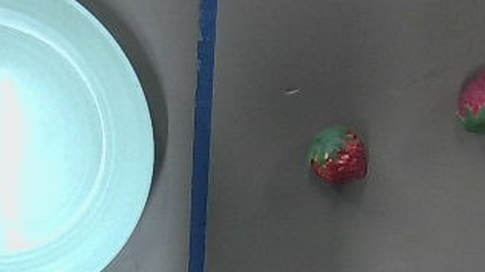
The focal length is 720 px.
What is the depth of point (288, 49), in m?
0.407
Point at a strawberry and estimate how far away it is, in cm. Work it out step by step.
Pixel: (338, 152)
Edges: (309, 155), (366, 155)
Span in pixels = 366 - 309 = 57 px
True span: about 3.1 cm
Depth = focal length * true span / span in pixels = 720 * 3.1 / 57 = 39.2 cm
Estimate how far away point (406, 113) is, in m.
0.419
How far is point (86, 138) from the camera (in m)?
0.416
